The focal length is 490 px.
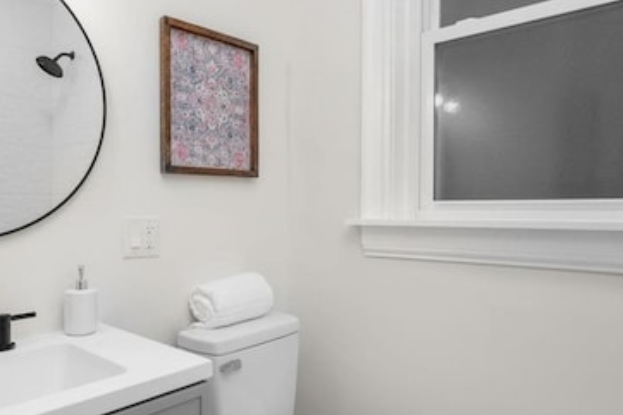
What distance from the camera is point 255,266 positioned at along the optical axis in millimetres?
1780

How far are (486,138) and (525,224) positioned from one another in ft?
1.15

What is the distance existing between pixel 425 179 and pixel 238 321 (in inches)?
30.7

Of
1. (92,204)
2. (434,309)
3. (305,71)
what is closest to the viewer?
(92,204)

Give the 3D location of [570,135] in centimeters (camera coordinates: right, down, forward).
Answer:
(70, -20, 145)

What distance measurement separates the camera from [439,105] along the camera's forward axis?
169 centimetres

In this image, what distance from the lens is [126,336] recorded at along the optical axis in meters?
1.19

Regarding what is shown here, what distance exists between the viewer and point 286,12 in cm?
190

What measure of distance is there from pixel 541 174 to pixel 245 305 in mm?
966

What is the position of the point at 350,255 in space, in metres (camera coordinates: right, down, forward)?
(0.13, 0.17, 1.73)

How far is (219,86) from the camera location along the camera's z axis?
1.64 m

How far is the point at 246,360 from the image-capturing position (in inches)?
57.4

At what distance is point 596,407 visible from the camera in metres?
1.30

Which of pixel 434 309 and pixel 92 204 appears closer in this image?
pixel 92 204

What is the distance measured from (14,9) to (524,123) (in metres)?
1.43

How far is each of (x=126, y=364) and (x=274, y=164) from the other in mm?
1036

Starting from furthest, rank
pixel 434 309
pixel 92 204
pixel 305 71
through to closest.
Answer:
pixel 305 71 → pixel 434 309 → pixel 92 204

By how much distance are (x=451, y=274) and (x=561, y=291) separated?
0.29 metres

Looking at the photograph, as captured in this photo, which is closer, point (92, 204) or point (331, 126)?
point (92, 204)

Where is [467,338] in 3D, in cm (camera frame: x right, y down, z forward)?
(45, 39, 149)

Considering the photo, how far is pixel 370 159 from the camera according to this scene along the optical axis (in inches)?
65.5

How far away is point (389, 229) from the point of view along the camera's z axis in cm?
161
